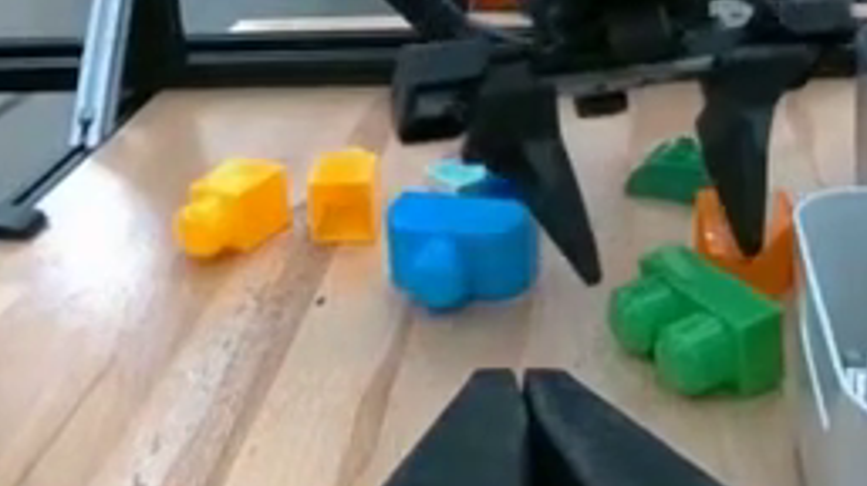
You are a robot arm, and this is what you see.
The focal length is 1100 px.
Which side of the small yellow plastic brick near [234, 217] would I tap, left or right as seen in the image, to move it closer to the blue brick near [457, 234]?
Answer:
Left
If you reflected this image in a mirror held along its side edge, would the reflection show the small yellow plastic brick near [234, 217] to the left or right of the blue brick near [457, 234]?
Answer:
Right
